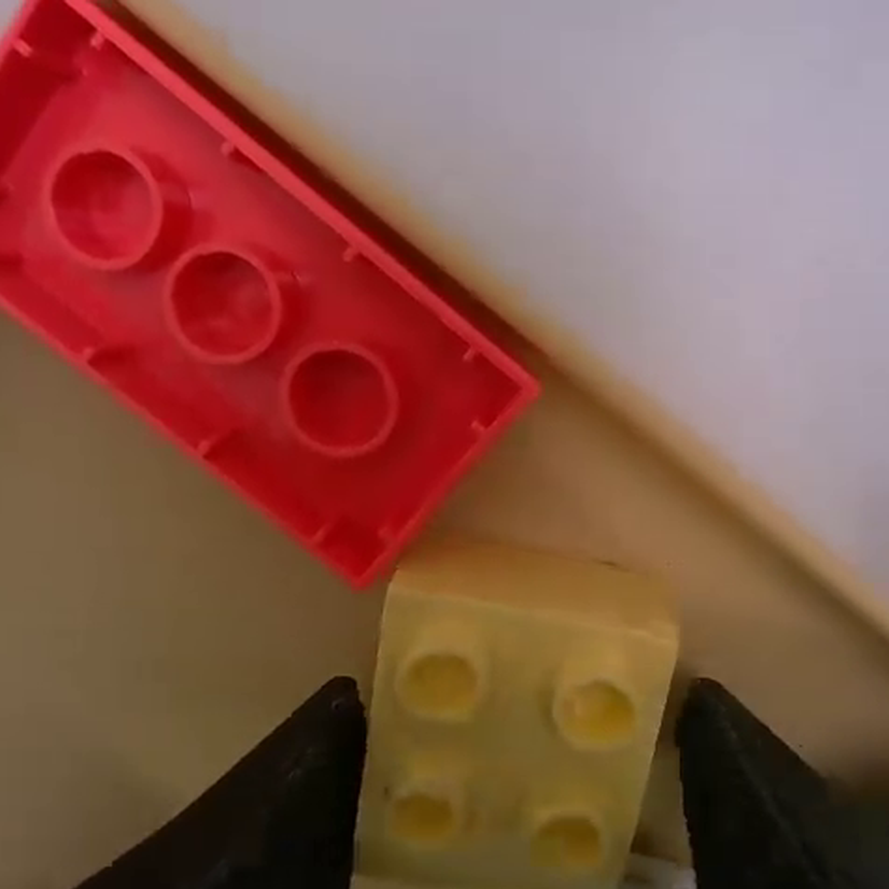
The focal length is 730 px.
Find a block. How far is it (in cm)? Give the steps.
Location: (527, 662)
Opposite edges: (372, 701), (654, 744)
Apparent size = sqrt((654 - 372)^2 + (744 - 701)^2) = 285 px
Actual size ≈ 3.2 cm
Depth = focal length * actual size / apparent size = 730 * 3.2 / 285 = 8.2 cm
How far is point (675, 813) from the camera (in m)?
0.103
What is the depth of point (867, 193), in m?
0.088
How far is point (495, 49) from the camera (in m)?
0.087
